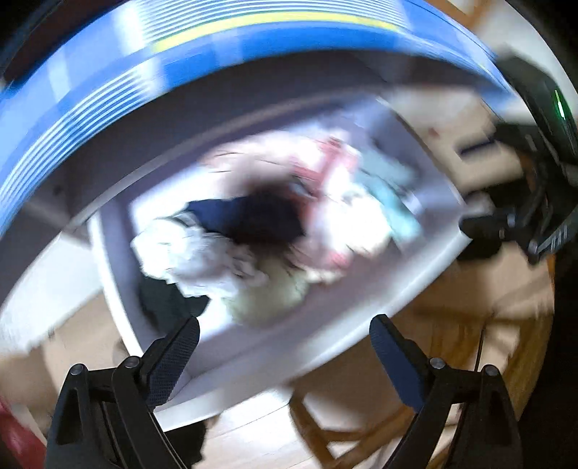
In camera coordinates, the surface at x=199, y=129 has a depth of 23.2 cm.
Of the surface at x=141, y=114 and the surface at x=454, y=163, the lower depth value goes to the surface at x=141, y=114.
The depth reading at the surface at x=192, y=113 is 23.7 cm.
